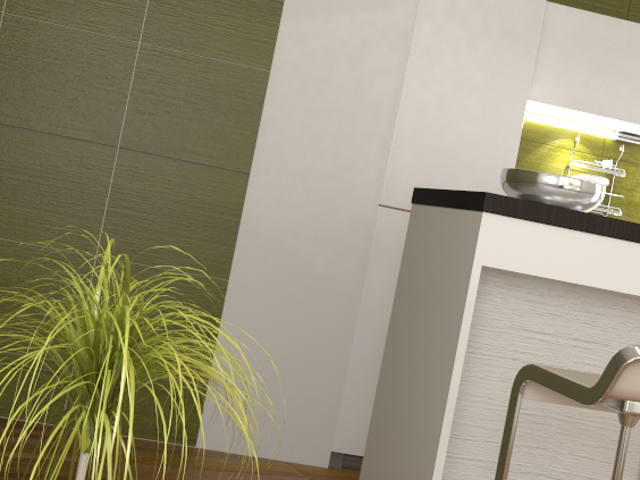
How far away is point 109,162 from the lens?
3.82 metres

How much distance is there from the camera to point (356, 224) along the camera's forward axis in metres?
4.04

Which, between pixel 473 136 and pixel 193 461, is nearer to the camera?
pixel 193 461

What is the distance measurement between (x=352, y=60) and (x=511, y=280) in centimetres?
139

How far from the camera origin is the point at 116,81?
150 inches

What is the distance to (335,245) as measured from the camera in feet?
13.2

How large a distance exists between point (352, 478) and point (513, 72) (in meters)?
1.75

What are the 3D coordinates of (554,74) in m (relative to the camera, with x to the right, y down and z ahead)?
(1.00, -0.71, 4.30)

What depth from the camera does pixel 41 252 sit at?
12.4ft

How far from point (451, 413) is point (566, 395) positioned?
516 mm

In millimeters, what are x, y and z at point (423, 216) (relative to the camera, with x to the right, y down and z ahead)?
(328, -77, 3207)

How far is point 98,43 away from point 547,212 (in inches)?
75.3

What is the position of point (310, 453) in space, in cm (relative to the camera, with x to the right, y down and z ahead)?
(-4, 84, 406)

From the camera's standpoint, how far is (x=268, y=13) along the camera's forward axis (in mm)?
3902

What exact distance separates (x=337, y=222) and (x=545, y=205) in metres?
1.38

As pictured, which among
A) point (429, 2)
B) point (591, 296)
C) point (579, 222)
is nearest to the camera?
point (579, 222)

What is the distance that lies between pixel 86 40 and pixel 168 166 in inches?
22.6

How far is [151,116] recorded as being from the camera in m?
3.84

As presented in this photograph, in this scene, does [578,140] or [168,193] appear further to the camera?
[578,140]

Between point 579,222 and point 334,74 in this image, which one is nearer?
point 579,222

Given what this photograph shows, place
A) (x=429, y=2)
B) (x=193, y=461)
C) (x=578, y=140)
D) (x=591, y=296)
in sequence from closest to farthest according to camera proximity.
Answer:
1. (x=591, y=296)
2. (x=193, y=461)
3. (x=429, y=2)
4. (x=578, y=140)

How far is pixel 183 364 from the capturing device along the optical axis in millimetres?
1442

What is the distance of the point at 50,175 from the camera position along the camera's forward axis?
3.78 meters
